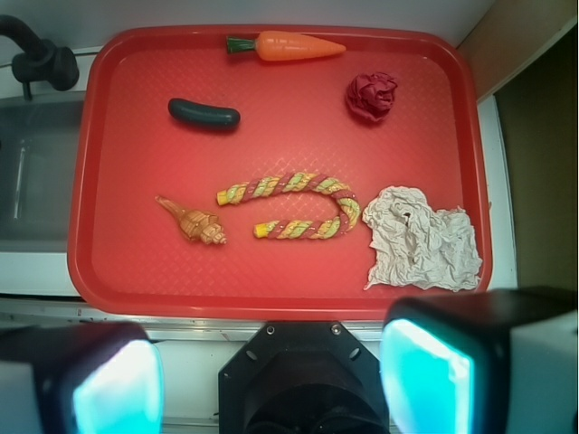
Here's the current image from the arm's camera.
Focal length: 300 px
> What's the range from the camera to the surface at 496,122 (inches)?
Estimated at 11.2in.
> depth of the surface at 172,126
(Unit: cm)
About 28.4cm.
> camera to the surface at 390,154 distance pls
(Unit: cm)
28.0cm.
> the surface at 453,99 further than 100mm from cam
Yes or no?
yes
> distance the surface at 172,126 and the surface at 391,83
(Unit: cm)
About 21.0cm.
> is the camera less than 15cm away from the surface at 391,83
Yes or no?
no
